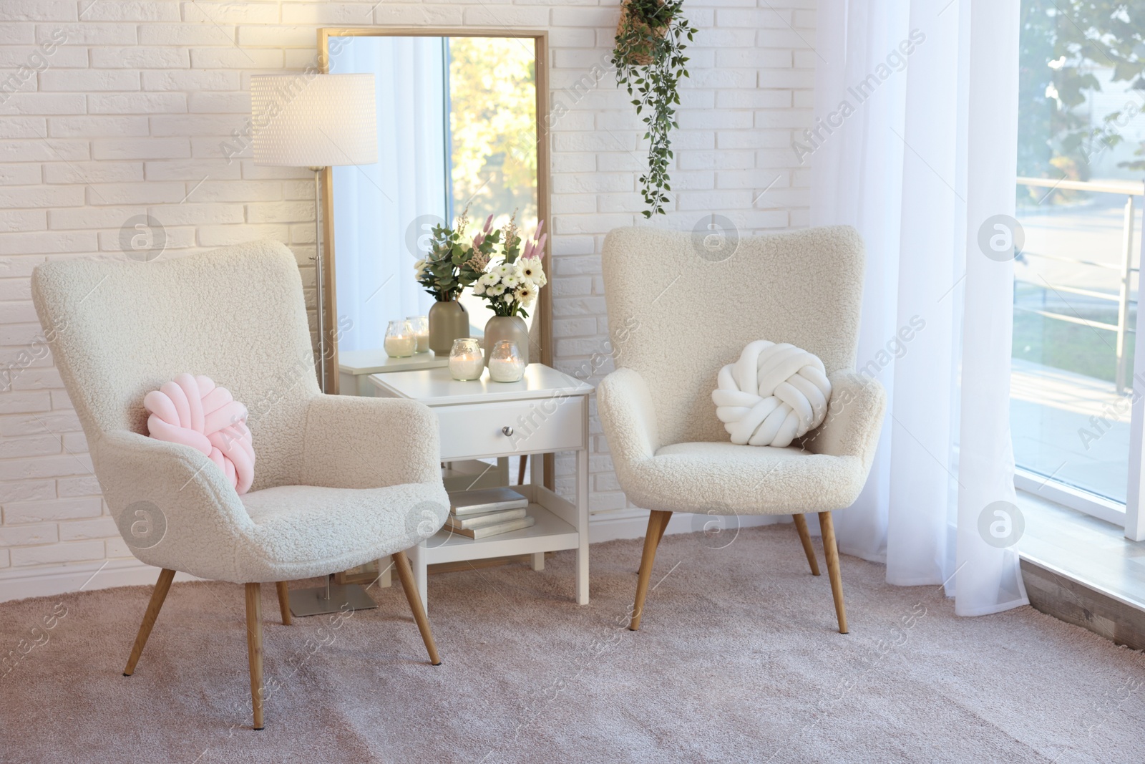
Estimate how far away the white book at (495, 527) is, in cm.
281.4
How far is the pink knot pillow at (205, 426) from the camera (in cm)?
240.0
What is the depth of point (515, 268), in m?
2.85
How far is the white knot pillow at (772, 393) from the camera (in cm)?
278.1
